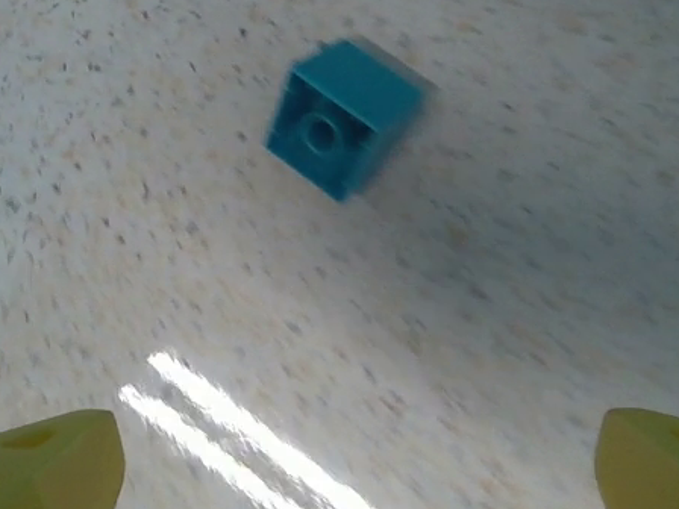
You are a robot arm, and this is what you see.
| point 328,176 depth value | 0.18 meters |
| measured distance point 466,52 to point 538,412 | 0.11 meters |
| estimated depth of point 356,68 | 0.17 meters |
| greater camera distance (point 191,427, point 328,121) | point 191,427 |
| depth reading for point 538,412 | 0.18 meters |
| 3D dist point 328,121 to point 356,68 | 0.02 meters |
| real distance point 319,259 to point 191,427 | 0.07 meters |
| point 319,259 range from camera | 0.19 meters |
